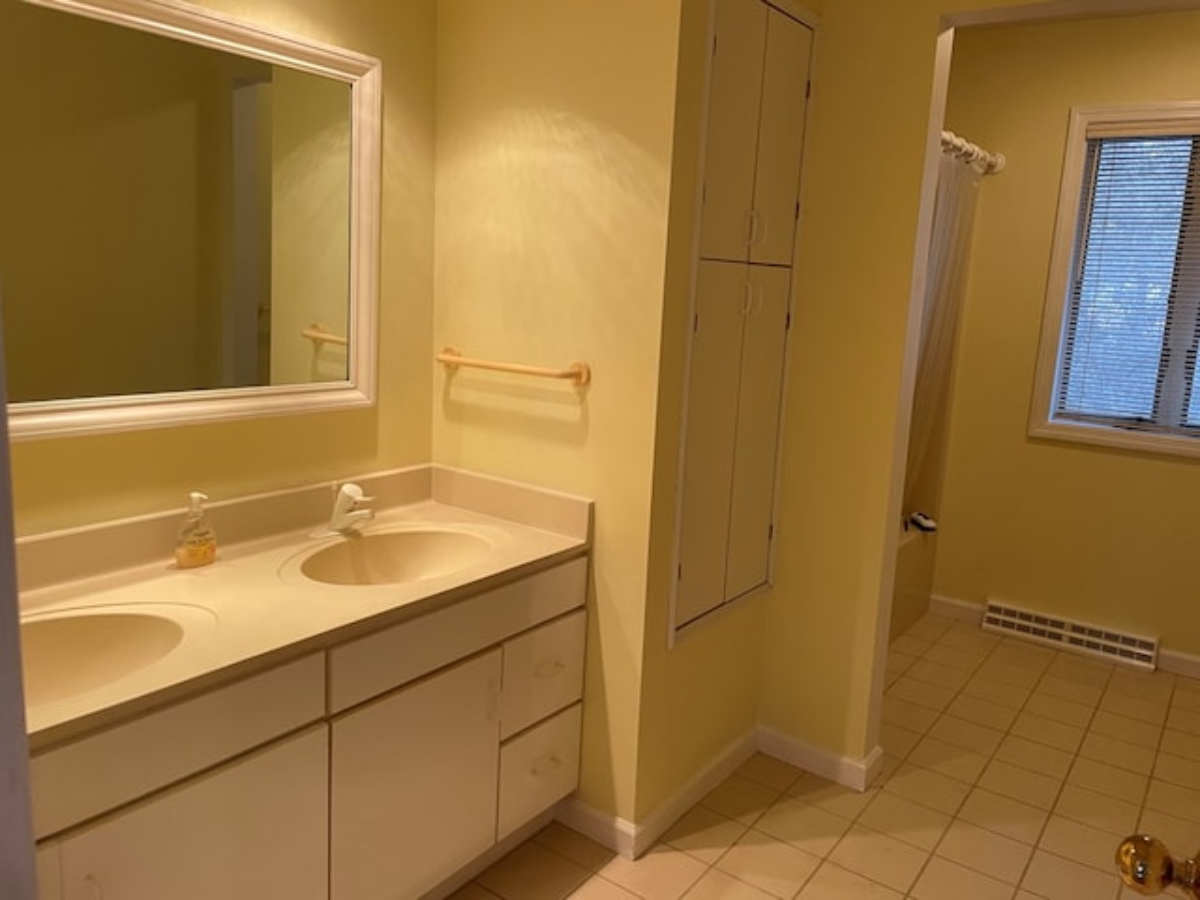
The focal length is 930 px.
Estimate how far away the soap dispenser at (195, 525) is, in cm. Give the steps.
Opposite edges: (195, 491), (194, 568)
Actual size ≈ 16.3 cm
Size in the image = √((195 − 194)² + (568 − 491)²) = 77 px
Depth = focal length × actual size ÷ size in the image = 930 × 16.3 ÷ 77 = 196.9 cm
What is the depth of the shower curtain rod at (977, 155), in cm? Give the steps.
Opposite edges: (940, 139), (1003, 168)
Actual size ≈ 26.7 cm
Size in the image = √((1003 − 940)² + (168 − 139)²) = 69 px
Depth = focal length × actual size ÷ size in the image = 930 × 26.7 ÷ 69 = 359.9 cm
